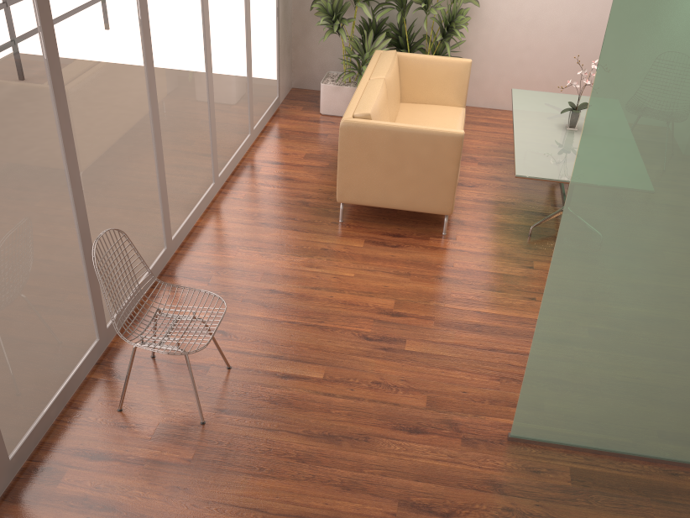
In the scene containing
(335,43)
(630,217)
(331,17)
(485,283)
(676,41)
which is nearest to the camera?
(676,41)

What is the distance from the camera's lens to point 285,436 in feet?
12.1

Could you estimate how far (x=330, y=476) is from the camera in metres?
3.47

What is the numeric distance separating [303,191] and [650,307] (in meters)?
3.37

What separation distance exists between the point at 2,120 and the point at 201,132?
7.97 feet

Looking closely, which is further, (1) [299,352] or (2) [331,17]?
(2) [331,17]

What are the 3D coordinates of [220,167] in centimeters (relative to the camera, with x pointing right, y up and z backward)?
(-98, 72, -593)

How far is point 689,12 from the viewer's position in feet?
8.52

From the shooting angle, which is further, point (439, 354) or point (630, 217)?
point (439, 354)

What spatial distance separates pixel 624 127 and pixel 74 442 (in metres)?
2.86

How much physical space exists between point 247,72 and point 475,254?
8.42ft

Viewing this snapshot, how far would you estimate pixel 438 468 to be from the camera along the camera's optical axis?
3.54m

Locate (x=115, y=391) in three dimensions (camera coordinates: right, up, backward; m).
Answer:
(-1.22, -0.70, -3.91)

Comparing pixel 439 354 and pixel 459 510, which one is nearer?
pixel 459 510

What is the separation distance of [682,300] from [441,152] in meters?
2.37

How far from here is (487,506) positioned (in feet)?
11.0

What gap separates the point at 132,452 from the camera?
3549 millimetres

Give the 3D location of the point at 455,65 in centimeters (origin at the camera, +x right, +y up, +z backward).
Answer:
(97, 168, -658)

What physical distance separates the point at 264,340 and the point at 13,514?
1633mm

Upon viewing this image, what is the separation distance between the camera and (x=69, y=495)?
10.8 feet

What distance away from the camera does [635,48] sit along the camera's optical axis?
2.69 meters

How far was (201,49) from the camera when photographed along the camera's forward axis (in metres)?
5.22

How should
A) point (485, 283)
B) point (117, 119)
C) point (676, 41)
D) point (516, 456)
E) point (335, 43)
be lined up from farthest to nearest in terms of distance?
point (335, 43), point (485, 283), point (117, 119), point (516, 456), point (676, 41)
